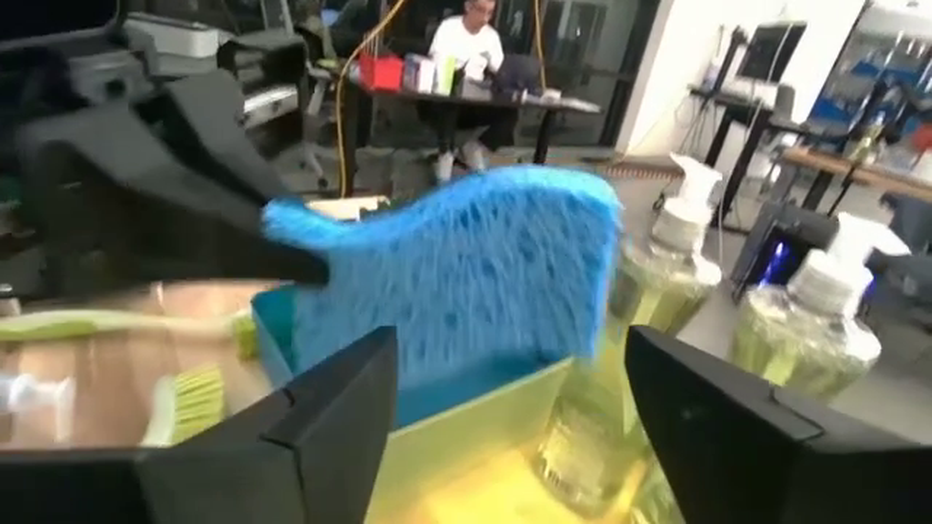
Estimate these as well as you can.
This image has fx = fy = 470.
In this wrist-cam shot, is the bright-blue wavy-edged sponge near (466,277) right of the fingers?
No
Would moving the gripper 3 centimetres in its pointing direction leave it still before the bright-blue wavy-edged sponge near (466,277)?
No
